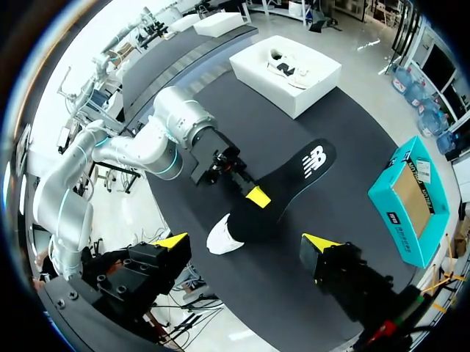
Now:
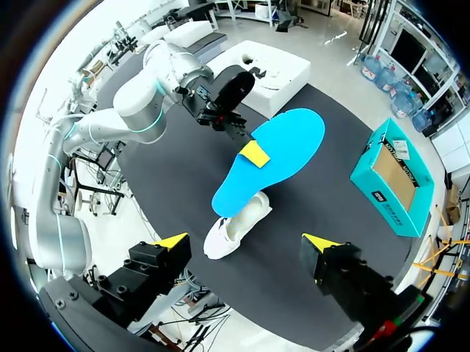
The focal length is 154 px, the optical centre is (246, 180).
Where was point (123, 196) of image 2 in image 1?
[139, 176]
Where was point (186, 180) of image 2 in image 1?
hidden
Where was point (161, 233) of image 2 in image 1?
[168, 221]
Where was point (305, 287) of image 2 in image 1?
[301, 297]
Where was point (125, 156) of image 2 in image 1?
hidden
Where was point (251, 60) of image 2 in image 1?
[280, 56]
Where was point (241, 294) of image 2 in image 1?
[235, 292]
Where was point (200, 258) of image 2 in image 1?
[201, 251]
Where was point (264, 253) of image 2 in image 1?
[266, 256]
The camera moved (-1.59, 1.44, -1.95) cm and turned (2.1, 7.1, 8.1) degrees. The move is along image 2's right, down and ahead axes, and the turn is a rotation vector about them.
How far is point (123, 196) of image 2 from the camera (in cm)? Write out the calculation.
Same point in image 1: (139, 176)
Lens distortion: too large to triangulate
Estimated depth ≈ 149.3 cm
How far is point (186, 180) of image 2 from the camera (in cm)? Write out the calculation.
Same point in image 1: hidden, so can't triangulate
Estimated depth ≈ 58.9 cm
